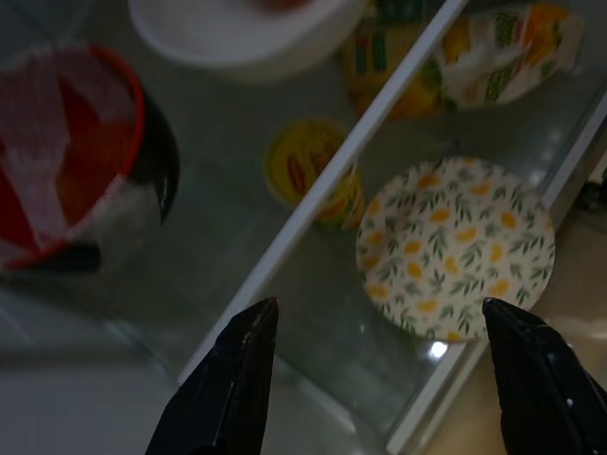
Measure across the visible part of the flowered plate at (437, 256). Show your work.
True span ~ 12.4 cm
Edge pixels: (369, 297), (538, 197)
Apparent span = sqrt((538 - 369)**2 + (297 - 197)**2) = 196 px
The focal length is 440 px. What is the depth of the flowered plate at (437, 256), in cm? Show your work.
Depth = focal length * true span / apparent span = 440 * 12.4 / 196 = 27.8 cm
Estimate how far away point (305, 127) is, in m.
0.294
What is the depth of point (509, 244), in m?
0.274
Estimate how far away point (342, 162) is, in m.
0.185
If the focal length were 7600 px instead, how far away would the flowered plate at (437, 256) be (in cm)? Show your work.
Depth = focal length * true span / apparent span = 7600 * 12.4 / 196 = 480.8 cm
